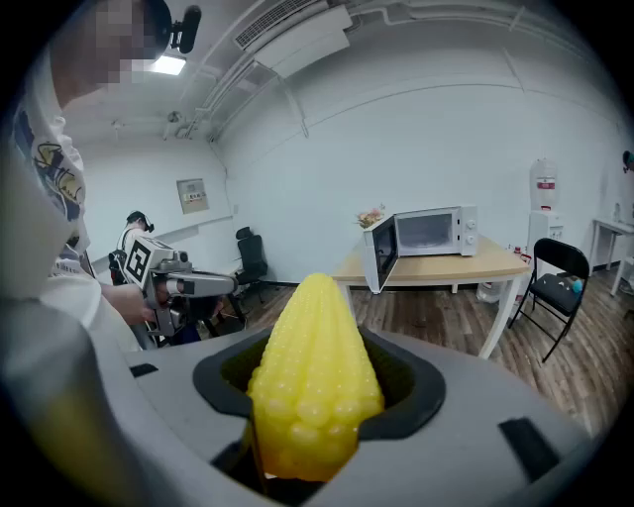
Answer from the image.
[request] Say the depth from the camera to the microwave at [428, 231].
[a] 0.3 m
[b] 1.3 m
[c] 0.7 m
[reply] c
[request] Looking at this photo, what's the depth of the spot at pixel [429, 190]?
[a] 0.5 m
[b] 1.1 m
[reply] b
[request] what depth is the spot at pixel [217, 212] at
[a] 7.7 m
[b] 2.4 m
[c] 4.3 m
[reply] b
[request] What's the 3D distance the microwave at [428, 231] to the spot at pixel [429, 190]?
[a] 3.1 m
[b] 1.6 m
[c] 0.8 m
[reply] c
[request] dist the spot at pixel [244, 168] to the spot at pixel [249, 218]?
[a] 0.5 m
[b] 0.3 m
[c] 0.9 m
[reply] c
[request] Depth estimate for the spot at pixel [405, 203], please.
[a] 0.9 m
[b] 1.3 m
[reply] b
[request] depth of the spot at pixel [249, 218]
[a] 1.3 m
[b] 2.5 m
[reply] b
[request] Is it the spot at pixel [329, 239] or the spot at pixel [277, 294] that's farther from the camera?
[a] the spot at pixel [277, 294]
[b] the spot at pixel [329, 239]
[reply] a
